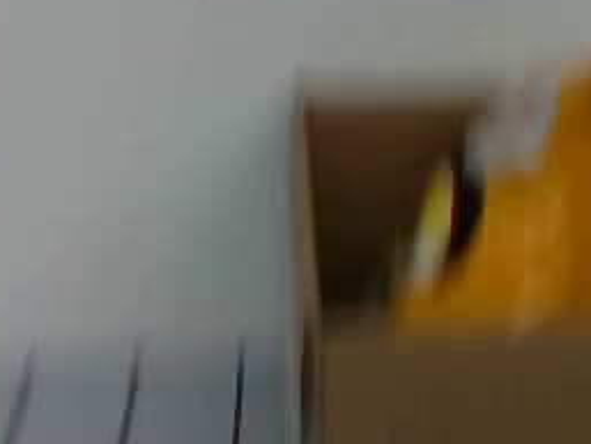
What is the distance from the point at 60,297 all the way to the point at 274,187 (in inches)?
4.44

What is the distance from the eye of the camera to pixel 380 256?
61.9 centimetres

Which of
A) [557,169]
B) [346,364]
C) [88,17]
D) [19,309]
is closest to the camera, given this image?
[346,364]

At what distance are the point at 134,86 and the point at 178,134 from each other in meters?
0.029

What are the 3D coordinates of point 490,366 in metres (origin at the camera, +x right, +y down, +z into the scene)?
(0.058, 0.043, 0.409)

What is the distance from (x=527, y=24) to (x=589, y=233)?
131 millimetres

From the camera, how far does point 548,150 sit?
512 millimetres

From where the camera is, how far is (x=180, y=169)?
2.025ft

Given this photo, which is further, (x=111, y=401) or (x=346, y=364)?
(x=111, y=401)

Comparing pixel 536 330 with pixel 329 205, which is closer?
pixel 536 330

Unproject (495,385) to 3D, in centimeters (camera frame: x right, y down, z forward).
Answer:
(5.9, 4.8, 41.2)

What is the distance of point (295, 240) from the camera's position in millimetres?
518

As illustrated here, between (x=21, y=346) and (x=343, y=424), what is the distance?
282mm

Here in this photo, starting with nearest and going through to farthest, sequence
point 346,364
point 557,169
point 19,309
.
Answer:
1. point 346,364
2. point 557,169
3. point 19,309

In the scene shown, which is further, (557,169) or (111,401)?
(111,401)

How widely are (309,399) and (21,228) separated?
0.246 m

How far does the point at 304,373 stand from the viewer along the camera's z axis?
1.486 feet

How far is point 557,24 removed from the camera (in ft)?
1.930

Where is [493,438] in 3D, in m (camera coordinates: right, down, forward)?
(0.060, 0.065, 0.421)

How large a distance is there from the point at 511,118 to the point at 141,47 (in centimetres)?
16.2

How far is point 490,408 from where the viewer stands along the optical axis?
41.6 centimetres

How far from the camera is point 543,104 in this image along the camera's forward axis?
1.751 ft

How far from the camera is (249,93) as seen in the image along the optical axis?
23.65 inches
